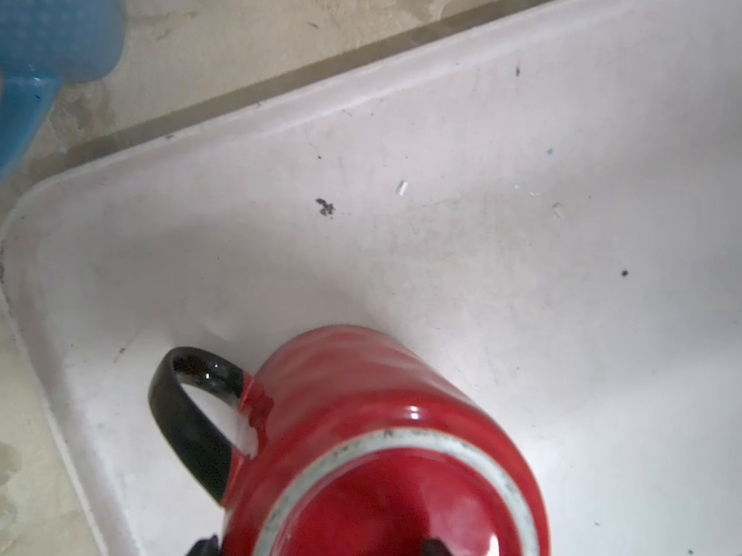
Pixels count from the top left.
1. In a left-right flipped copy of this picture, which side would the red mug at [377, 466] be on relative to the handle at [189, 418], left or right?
left
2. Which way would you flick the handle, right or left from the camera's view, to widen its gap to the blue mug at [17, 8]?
right
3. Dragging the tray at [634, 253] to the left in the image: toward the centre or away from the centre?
toward the centre
